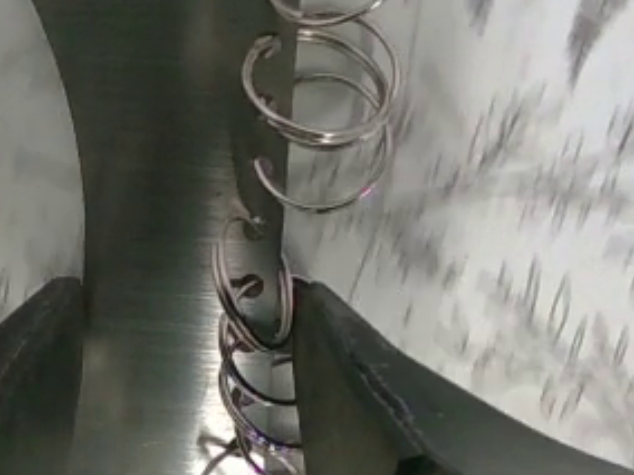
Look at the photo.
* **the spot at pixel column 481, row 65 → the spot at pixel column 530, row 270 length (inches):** 1.4
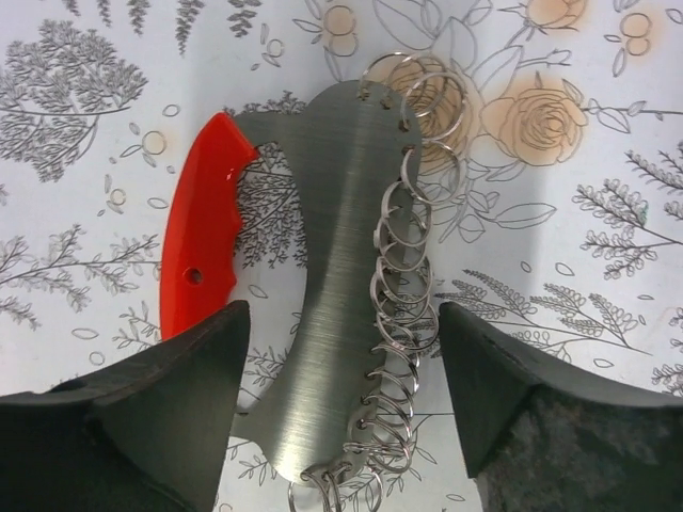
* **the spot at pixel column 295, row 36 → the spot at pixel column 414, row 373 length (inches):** 5.0
